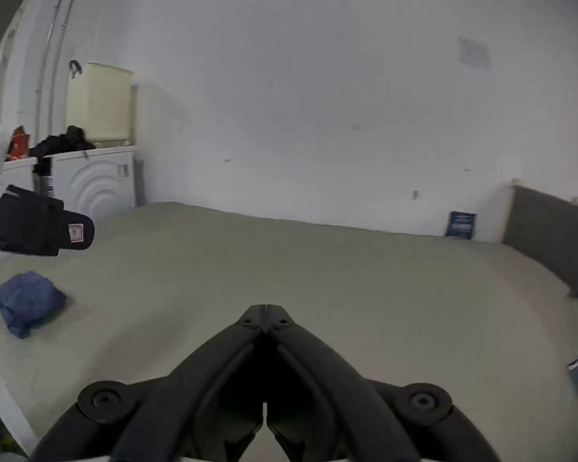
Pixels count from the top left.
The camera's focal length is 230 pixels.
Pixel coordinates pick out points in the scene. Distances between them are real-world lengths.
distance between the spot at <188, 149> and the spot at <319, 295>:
105.7 cm
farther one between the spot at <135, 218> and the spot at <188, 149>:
the spot at <188, 149>
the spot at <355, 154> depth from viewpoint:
104.0 cm
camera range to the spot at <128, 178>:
119.0 cm
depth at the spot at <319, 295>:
59.4 cm
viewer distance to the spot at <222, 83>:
101.1 cm
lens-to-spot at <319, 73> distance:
93.2 cm
